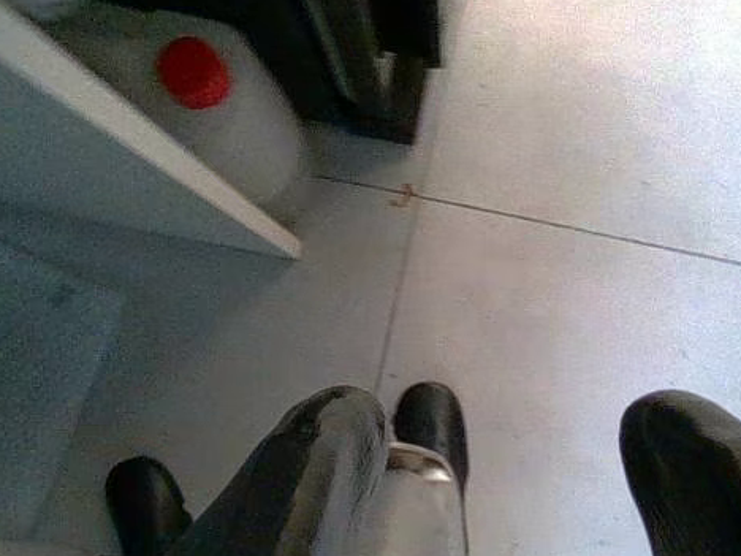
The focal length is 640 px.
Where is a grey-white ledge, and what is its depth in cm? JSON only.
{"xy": [86, 138], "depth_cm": 31.8}
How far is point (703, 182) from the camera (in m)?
0.64
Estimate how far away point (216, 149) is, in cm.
44.8
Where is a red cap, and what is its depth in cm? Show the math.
Location: (201, 102)
Endpoints: (170, 94), (216, 52)
Apparent size = sqrt((216 - 170)**2 + (94 - 52)**2) = 62 px
Real size ~ 4.1 cm
Distance = focal length * real size / apparent size = 640 * 4.1 / 62 = 42.3 cm
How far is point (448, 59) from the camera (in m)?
0.64
